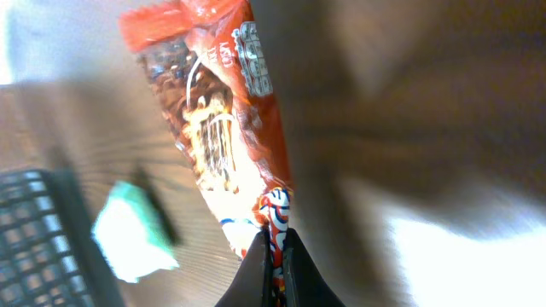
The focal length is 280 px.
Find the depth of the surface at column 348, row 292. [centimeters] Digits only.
12.3
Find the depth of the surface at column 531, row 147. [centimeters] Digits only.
6.8
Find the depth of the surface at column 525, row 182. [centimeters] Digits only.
7.1
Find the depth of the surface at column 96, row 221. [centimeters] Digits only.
45.1
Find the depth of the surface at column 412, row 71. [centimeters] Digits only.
8.1
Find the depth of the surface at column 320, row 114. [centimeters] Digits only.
10.7
